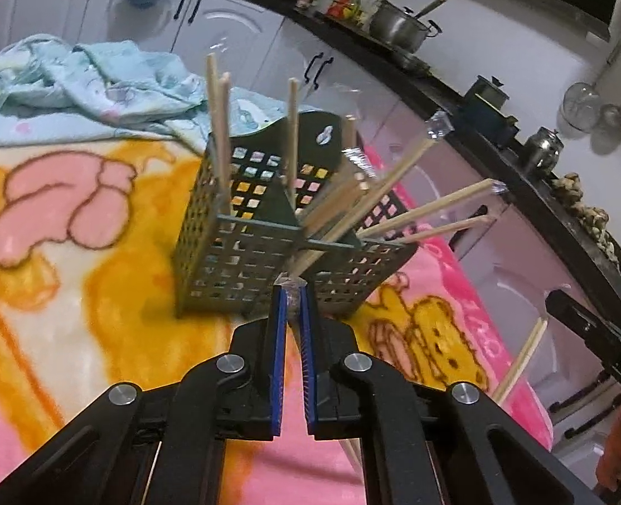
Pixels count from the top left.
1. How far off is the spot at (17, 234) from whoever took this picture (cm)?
20.7 cm
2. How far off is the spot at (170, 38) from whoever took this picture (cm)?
109.5 cm
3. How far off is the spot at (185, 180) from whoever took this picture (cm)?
36.1 cm
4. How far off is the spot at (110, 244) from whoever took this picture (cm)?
25.7 cm
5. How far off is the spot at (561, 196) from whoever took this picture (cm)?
74.8 cm
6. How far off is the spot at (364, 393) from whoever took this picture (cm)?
6.9 cm
